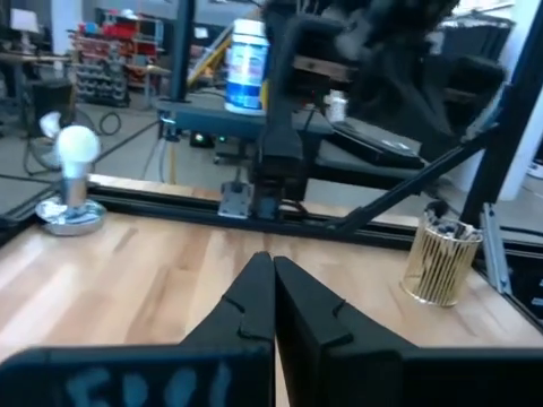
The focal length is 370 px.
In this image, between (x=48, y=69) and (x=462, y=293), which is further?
(x=48, y=69)

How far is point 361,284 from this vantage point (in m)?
0.536

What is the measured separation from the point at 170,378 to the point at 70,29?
5.340 meters

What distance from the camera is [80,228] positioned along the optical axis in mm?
525

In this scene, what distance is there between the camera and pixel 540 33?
1.784 ft

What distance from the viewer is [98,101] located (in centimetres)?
469.4

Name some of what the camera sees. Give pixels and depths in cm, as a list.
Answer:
- holder (434, 273): 51.2 cm

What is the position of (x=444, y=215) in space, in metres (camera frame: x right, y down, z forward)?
(0.245, 0.017, 0.543)

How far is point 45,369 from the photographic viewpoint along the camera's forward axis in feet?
0.111

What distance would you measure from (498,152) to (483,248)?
0.158 m

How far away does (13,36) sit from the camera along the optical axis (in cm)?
357.3

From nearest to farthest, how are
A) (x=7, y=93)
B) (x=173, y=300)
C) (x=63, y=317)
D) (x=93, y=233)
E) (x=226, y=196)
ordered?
(x=63, y=317)
(x=173, y=300)
(x=93, y=233)
(x=226, y=196)
(x=7, y=93)

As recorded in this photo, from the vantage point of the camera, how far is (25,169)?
2866 mm

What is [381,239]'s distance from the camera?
66.0cm

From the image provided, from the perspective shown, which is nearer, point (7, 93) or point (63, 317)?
point (63, 317)

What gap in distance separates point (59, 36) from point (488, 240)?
5.097m

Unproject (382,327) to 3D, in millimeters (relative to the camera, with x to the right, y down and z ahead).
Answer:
(20, 22, 67)

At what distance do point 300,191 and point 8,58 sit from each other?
3937mm
